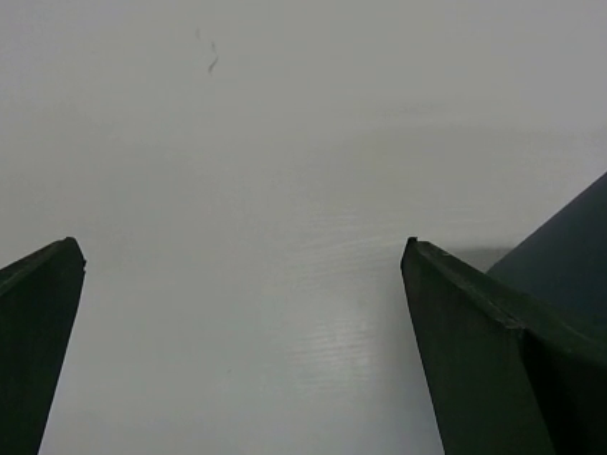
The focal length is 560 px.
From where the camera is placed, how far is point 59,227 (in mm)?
453

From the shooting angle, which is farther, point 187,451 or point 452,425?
point 187,451

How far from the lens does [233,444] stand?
0.417 metres

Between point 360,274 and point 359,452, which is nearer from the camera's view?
point 359,452

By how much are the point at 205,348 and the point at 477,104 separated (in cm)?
32.9

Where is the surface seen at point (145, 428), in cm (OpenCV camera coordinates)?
(-11.5, 14.6, 41.4)

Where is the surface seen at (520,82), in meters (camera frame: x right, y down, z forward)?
(0.207, -0.139, 0.541)

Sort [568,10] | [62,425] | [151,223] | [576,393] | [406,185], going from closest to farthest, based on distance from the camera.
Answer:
[576,393] < [62,425] < [151,223] < [406,185] < [568,10]

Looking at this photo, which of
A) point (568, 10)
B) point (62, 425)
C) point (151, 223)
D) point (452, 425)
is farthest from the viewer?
point (568, 10)

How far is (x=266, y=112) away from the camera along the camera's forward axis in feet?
1.656

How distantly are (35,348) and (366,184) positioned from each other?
0.395 metres

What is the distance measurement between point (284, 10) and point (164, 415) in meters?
0.384

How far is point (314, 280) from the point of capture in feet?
1.511

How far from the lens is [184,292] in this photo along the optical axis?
448 millimetres

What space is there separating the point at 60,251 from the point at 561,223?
280 millimetres

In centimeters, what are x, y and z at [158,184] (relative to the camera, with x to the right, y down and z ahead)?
(-12.4, -3.7, 47.4)

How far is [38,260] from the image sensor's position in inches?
4.86

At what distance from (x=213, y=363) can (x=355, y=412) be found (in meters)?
0.112

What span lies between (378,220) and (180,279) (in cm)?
17.2

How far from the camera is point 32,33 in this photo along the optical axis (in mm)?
509

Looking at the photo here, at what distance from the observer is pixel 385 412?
17.12 inches

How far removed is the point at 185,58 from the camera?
1.690 ft
